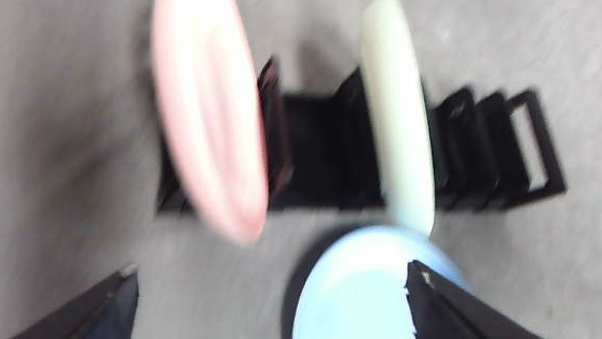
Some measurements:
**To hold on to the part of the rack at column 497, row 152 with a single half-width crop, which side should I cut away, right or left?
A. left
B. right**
A. left

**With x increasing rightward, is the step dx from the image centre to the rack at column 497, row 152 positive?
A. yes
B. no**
A. yes

